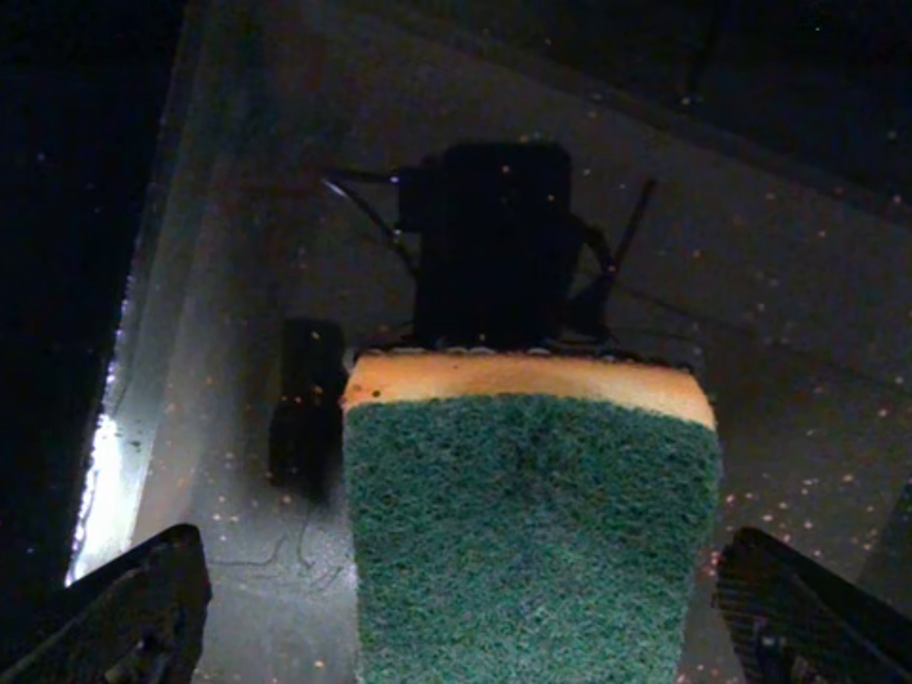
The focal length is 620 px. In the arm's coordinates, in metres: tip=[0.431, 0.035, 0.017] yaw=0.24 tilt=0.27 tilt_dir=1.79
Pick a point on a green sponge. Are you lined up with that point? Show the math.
Green sponge: pixel (532, 500)
Spot straight below the gripper: (457, 561)
Gap right in the image ≈ 0.011 m
Gap up in the image ≈ 0.012 m
Image right, in the arm's axes = (cos(yaw), sin(yaw)) = (cos(0.24), sin(0.24)) = (0.971, 0.238)
Image up, in the arm's axes = (-sin(yaw), cos(yaw)) = (-0.238, 0.971)
Move = gap right · image right + gap up · image up = 0.011 · (0.971, 0.238) + 0.012 · (-0.238, 0.971) = (0.008, 0.014) m
Goal = tip + move = (0.431, 0.035) + (0.008, 0.014) = (0.439, 0.049) m
Length of the move = √(0.008² + 0.014²) = 0.016 m
Lined up (within 0.02 m)? 0.016 < 0.02, so yes
